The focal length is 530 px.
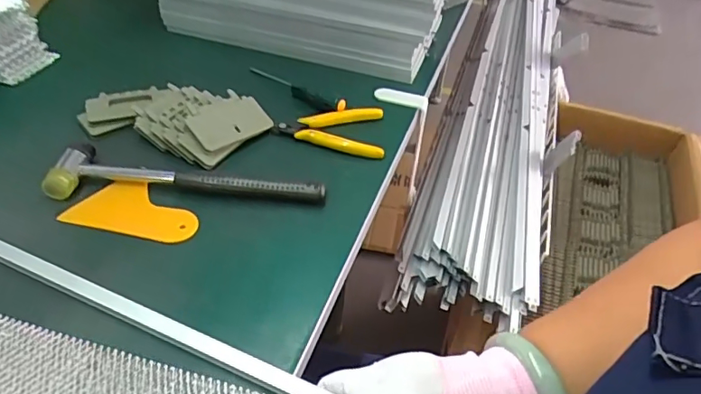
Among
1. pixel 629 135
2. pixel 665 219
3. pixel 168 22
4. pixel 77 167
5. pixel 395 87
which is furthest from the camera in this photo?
pixel 629 135

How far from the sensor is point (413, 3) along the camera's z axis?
1.871 ft

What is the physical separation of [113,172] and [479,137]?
56.6 centimetres

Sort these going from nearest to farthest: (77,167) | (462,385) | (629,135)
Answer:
(462,385) < (77,167) < (629,135)

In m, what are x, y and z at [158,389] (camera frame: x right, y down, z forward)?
(-0.120, 0.120, 0.331)

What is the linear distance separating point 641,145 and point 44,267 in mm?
992

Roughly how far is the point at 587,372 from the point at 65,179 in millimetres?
423

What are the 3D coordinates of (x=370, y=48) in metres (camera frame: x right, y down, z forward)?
(0.024, -0.176, 0.628)

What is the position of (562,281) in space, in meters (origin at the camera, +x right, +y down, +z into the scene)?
(0.316, 0.126, 0.790)

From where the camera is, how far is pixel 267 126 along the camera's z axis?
1.770ft

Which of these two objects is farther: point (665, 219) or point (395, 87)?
point (665, 219)

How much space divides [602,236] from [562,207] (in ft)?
0.270

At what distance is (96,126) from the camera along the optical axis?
1.725 feet

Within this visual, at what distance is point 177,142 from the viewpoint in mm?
498

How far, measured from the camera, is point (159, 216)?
0.445 m

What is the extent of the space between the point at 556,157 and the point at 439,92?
118.5 centimetres

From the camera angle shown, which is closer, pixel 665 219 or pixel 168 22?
pixel 168 22

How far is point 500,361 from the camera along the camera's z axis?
309 millimetres

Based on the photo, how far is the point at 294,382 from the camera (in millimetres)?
337

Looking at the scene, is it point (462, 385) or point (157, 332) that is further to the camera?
point (157, 332)

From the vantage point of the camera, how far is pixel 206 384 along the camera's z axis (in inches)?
13.11

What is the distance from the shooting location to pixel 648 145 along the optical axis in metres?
0.997

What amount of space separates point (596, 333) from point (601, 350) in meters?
0.011
